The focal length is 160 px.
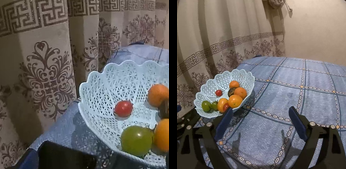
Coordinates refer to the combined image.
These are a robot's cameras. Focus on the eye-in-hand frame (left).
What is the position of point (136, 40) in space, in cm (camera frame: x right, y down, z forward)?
(21.5, -19.1, 63.7)

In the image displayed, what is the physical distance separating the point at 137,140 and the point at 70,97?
0.549ft

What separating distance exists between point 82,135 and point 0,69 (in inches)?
6.71

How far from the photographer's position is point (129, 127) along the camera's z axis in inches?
6.14

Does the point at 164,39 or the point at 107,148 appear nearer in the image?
the point at 107,148

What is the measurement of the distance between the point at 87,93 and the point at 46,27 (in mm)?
109

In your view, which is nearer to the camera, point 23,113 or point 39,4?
point 39,4

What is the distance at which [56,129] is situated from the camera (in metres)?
0.223

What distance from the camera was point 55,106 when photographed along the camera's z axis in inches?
10.58

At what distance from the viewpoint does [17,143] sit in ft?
0.998

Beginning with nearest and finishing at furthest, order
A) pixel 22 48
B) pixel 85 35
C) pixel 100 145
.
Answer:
pixel 100 145, pixel 22 48, pixel 85 35

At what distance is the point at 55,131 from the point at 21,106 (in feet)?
0.331

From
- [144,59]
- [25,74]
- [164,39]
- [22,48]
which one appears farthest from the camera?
[164,39]

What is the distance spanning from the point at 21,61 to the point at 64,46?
7.1 centimetres

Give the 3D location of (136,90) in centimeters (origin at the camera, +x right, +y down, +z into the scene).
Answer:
(9.2, 1.0, 27.4)

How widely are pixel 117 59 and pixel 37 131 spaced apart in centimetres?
26.8

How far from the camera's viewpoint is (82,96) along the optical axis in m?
0.204

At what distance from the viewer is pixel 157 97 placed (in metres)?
0.233

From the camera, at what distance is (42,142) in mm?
206

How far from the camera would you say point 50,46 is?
226 mm

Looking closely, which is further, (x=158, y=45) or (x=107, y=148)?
(x=158, y=45)

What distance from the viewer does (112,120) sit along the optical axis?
22.7 centimetres

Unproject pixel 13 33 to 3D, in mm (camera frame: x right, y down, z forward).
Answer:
(-107, -79, 214)
